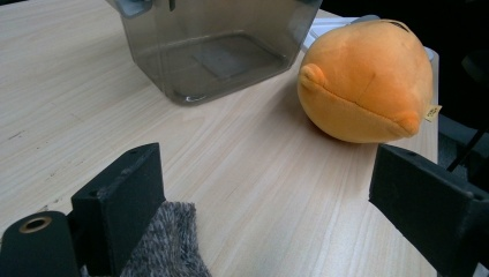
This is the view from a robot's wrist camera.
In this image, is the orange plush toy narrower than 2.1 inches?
No.
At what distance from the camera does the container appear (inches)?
9.0 inches.
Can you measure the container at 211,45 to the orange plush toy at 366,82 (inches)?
5.4 inches.
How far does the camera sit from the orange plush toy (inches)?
8.0 inches.
